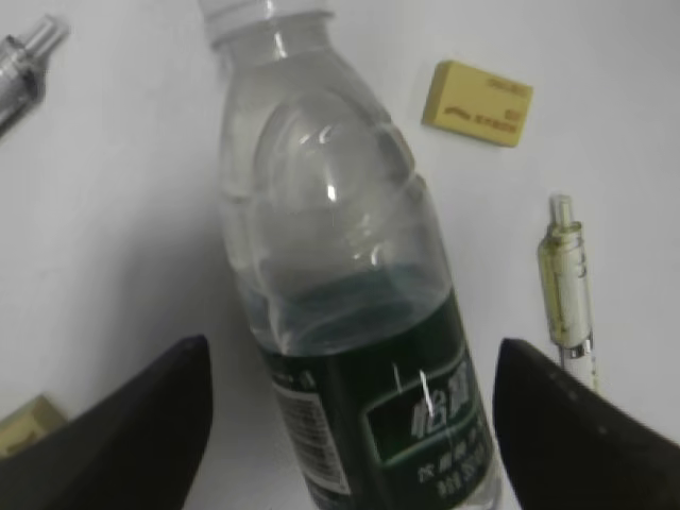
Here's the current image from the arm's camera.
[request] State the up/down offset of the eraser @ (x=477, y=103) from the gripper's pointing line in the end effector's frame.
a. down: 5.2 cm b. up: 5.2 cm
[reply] b
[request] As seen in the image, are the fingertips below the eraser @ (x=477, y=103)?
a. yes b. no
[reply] a
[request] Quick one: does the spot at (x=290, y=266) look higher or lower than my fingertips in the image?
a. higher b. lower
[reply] a
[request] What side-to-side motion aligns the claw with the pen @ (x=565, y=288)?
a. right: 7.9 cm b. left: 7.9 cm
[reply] a
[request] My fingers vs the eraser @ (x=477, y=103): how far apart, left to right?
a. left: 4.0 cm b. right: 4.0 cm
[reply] b
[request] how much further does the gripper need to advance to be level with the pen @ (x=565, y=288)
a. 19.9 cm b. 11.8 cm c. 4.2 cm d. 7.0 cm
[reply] d
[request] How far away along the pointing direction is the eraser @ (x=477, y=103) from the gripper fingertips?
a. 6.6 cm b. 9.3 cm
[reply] a
